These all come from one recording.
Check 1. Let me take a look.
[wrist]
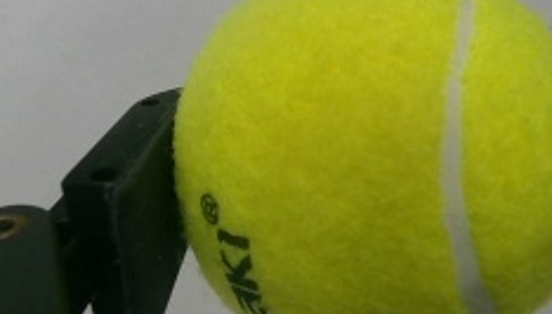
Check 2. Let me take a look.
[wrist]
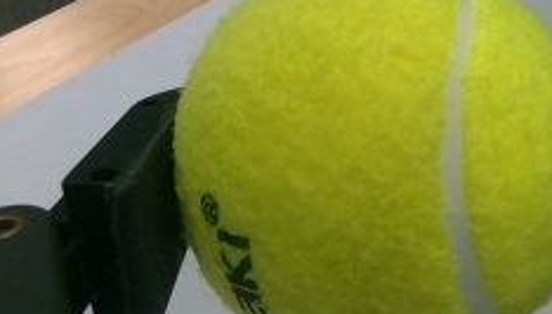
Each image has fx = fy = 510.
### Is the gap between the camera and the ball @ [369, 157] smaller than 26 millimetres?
No

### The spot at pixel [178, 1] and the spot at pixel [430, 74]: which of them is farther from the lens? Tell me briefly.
The spot at pixel [178, 1] sits farther back.

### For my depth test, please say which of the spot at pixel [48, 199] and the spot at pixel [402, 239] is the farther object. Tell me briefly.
It would be the spot at pixel [48, 199].

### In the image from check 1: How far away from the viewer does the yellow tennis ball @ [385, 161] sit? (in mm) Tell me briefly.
About 50 millimetres from the camera.

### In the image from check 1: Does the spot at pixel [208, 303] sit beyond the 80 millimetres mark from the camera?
Yes

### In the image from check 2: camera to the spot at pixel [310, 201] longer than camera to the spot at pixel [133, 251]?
No

